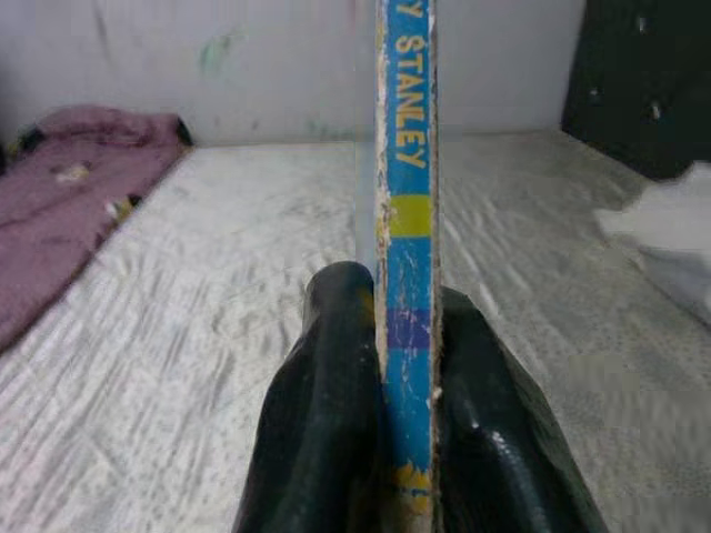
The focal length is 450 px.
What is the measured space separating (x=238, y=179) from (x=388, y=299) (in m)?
1.226

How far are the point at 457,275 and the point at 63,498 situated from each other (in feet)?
2.045

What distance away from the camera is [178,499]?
0.461 m

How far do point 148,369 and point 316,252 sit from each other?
36.8 cm

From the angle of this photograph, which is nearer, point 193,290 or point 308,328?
point 308,328

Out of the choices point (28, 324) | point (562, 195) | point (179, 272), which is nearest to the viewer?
point (28, 324)

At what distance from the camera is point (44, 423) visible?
0.551m

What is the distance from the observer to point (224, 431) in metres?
0.530

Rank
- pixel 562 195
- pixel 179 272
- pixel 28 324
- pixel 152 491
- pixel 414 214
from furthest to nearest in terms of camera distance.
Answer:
1. pixel 562 195
2. pixel 179 272
3. pixel 28 324
4. pixel 152 491
5. pixel 414 214

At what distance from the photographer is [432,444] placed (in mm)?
62

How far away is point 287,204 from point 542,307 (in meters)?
0.616

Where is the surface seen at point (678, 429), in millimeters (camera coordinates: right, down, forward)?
(370, 189, 521)

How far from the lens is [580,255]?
2.799 feet

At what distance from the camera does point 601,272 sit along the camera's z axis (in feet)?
2.642

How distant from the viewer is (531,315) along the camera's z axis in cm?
70.0

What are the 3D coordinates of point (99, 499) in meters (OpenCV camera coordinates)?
(-0.268, 0.241, 0.465)

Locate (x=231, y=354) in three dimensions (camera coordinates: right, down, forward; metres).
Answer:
(-0.180, 0.126, 0.640)

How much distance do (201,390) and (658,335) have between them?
0.652 metres

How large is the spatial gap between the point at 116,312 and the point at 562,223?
0.879m

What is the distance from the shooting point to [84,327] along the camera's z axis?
709 mm

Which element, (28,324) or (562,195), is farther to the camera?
(562,195)

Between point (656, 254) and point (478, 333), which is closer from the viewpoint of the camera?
point (478, 333)

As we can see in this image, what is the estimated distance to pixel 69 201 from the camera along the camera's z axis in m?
1.059
